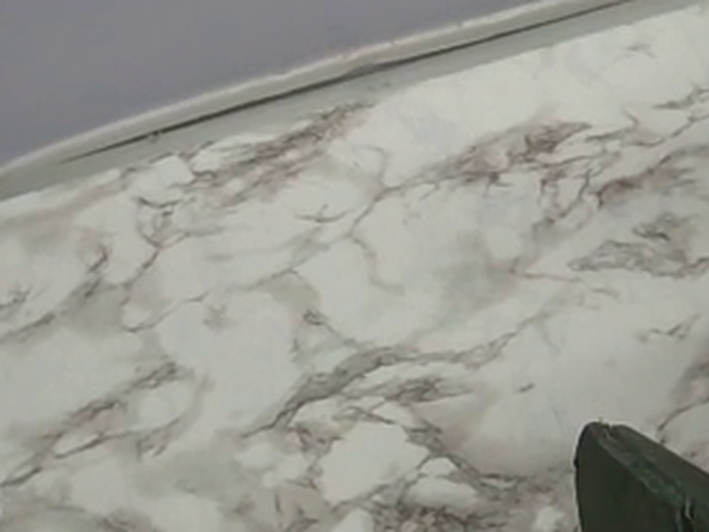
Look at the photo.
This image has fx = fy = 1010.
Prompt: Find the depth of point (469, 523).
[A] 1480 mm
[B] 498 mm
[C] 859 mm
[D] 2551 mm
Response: [B] 498 mm

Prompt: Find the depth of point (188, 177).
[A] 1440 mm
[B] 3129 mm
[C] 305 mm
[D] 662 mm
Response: [D] 662 mm

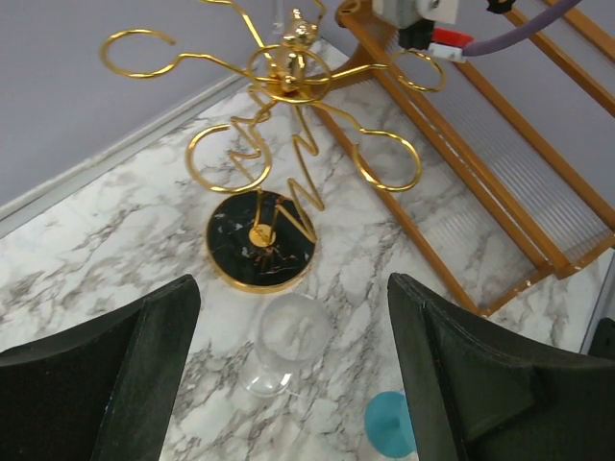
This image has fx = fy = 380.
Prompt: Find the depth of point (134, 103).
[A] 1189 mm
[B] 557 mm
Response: [B] 557 mm

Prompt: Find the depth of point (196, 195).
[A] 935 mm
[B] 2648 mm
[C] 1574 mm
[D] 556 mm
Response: [D] 556 mm

